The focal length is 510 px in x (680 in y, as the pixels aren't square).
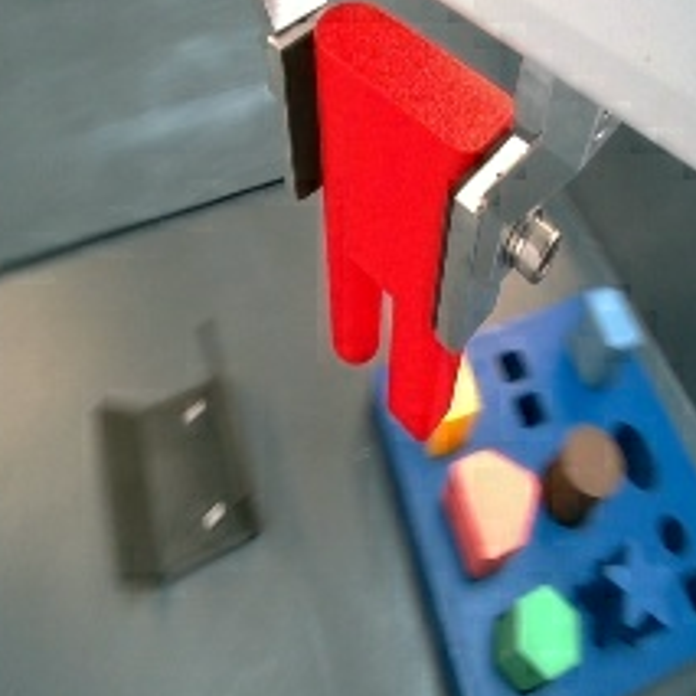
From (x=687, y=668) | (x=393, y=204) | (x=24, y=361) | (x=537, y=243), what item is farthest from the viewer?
(x=24, y=361)

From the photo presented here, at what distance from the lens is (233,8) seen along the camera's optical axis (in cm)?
53.5

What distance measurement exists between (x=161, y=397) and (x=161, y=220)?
6.47 inches

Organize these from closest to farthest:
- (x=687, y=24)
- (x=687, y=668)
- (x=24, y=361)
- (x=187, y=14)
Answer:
1. (x=687, y=24)
2. (x=687, y=668)
3. (x=24, y=361)
4. (x=187, y=14)

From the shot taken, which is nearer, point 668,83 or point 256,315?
point 668,83

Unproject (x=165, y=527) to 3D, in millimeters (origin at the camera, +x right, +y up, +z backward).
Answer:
(-150, -110, -421)

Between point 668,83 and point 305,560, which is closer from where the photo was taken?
point 668,83

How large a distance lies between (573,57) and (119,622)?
433 millimetres

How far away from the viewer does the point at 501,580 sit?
36.7cm

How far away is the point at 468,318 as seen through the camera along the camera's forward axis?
12.7 cm

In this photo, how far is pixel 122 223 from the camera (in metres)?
0.548

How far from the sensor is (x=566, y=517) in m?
0.373

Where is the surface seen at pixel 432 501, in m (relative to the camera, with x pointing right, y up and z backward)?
(0.065, -0.088, -0.389)

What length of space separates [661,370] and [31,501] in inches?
23.04

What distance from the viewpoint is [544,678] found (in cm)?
30.0

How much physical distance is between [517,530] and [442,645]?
9.2 cm

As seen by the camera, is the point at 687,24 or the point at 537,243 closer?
the point at 687,24

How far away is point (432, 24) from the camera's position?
1.968 feet

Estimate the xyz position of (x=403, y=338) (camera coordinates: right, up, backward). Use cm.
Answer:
(1.7, 0.2, -15.9)

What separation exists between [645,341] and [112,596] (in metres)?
0.518

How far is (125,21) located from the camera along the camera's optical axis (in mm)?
512

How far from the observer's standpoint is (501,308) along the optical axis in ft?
1.707

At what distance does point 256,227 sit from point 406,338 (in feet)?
1.403
